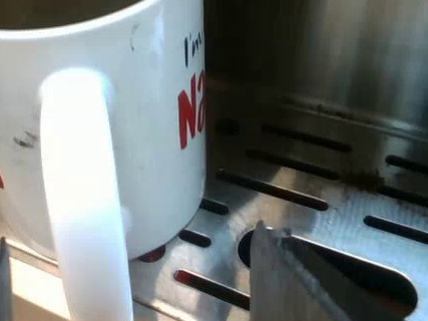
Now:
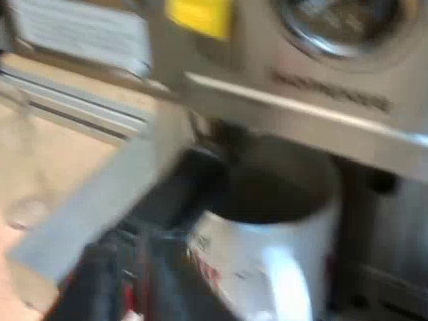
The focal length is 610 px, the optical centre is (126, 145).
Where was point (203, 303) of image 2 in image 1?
on the gripper
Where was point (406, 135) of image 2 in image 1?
out of view
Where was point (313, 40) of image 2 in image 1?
out of view
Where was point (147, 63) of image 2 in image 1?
out of view
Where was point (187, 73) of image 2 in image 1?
out of view
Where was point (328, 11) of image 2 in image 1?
out of view
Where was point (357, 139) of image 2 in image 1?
out of view
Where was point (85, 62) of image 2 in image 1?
out of view
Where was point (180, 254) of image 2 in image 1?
on the gripper
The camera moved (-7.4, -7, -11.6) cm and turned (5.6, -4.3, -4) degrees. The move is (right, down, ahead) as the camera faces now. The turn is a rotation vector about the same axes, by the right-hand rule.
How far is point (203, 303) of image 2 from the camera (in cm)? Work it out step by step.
Match in image 1: it moves with the camera, so can't triangulate
Depth by eye ≈ 8.7 cm
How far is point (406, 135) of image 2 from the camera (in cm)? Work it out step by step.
Match in image 1: out of view, so can't triangulate
Depth by eye ≈ 19.4 cm
